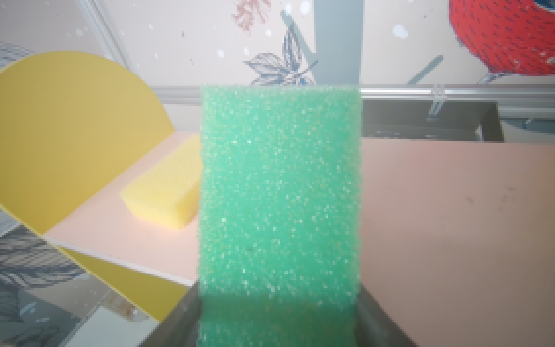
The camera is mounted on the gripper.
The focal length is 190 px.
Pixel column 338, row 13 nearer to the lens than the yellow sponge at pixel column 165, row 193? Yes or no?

no

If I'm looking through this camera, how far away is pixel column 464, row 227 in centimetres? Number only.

14.5

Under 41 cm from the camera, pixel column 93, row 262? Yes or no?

yes

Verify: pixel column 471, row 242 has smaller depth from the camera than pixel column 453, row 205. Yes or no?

yes

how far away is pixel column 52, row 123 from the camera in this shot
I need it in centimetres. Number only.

19.4

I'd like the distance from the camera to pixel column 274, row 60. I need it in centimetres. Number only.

41.9

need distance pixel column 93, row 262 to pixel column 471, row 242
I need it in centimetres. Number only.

37.8

